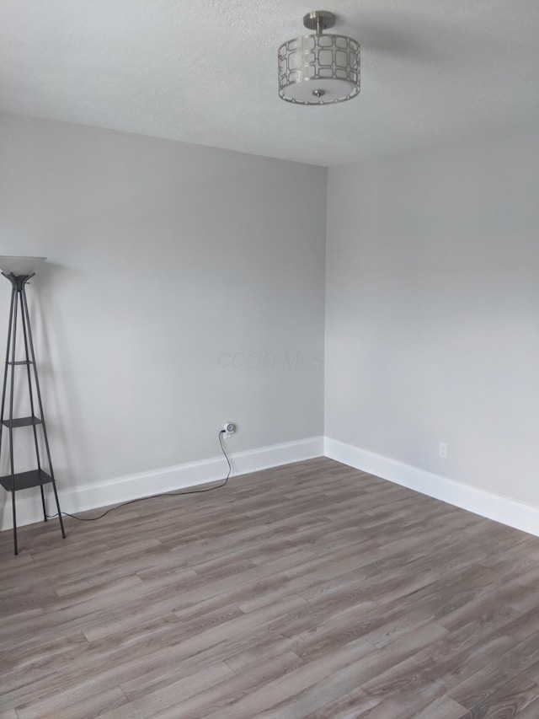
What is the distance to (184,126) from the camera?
3488 mm

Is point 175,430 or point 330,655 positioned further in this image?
point 175,430

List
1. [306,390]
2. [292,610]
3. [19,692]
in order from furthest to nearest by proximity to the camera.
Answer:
1. [306,390]
2. [292,610]
3. [19,692]

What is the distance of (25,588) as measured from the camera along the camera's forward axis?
2.81 m

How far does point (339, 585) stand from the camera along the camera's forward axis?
284cm

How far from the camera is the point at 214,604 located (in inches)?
105

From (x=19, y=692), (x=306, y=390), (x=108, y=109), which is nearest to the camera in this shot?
(x=19, y=692)

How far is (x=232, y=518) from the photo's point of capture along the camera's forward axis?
3.64 metres

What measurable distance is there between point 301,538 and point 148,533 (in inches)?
36.9

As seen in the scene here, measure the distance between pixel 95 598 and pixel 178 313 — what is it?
78.2 inches

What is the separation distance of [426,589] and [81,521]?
2.16 metres

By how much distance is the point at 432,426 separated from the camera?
3.99 m

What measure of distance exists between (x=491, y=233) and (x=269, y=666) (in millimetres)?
2776

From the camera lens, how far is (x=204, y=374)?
13.8ft

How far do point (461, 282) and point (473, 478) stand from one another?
1.31 metres

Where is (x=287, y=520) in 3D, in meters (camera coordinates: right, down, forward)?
(0.12, 1.04, 3.62)

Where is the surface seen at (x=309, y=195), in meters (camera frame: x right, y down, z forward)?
(0.33, -1.36, 4.63)

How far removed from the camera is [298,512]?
3746 millimetres

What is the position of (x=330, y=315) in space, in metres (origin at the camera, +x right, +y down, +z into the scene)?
(0.53, -0.38, 4.83)

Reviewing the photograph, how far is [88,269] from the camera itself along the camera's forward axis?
3619mm

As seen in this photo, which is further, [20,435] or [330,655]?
[20,435]

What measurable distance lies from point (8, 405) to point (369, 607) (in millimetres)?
2398

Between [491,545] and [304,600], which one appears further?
[491,545]
